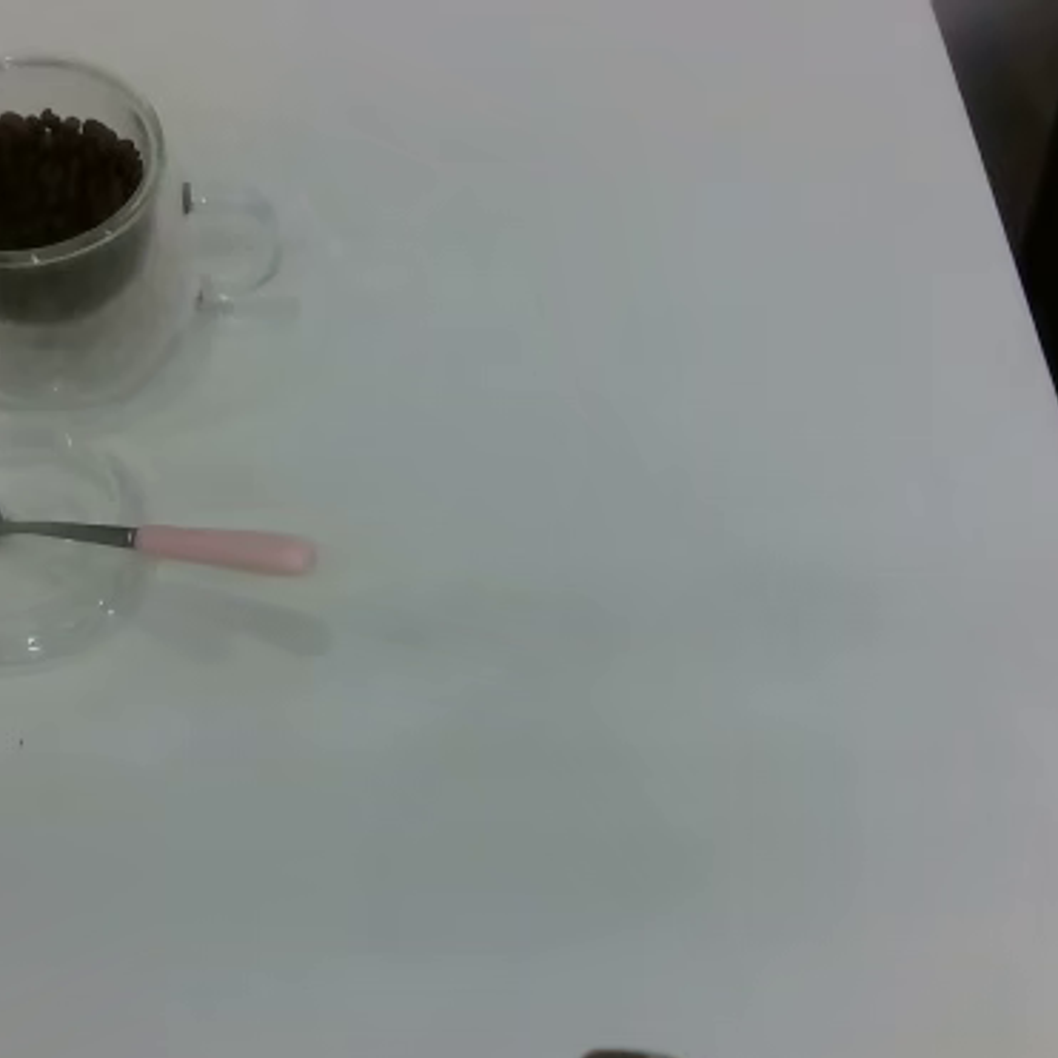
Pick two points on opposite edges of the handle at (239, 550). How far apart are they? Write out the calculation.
Physical size ≈ 5.7 cm
Endpoints: (135, 540), (314, 558)
Size in the image = √((314 − 135)² + (558 − 540)²) = 180 px
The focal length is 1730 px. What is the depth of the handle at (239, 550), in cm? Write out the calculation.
Distance from the camera = focal length × physical size / size in the image = 1730 × 5.7 / 180 = 54.8 cm
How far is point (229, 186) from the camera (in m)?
0.625
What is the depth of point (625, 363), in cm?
58.5
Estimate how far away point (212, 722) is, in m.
0.522
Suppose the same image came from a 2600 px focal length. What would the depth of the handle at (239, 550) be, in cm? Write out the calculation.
Distance from the camera = focal length × physical size / size in the image = 2600 × 5.7 / 180 = 82.3 cm
